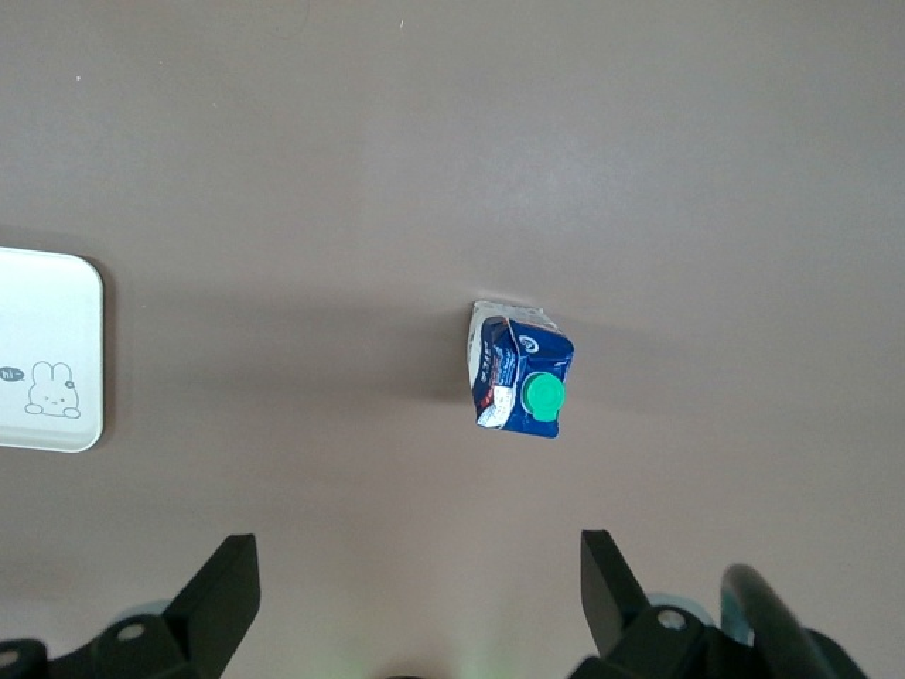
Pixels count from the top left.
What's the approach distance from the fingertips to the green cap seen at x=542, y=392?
About 24.9cm.
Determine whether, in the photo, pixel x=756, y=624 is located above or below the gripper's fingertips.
Below.
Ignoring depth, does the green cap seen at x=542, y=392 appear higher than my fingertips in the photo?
Yes.
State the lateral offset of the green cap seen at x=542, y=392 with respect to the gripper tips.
Right 7.8cm.
